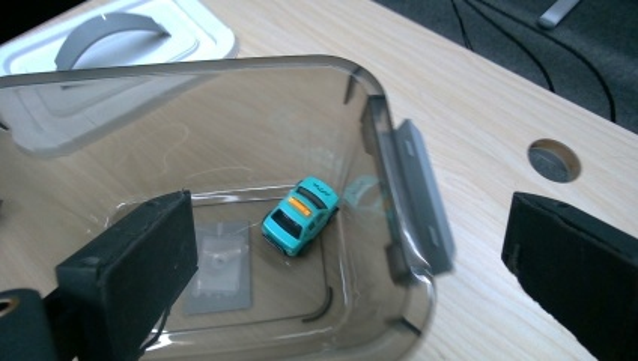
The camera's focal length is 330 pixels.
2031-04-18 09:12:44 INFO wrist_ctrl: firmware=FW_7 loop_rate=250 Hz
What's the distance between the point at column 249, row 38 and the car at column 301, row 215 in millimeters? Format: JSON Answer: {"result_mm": 253}
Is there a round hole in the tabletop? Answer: Yes, there is a round hole in the tabletop.
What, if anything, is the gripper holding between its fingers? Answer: The gripper isn't holding anything between its fingers.
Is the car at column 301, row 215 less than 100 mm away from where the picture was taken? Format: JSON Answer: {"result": false}
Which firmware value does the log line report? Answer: FW_7
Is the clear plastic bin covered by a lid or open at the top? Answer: Open at the top
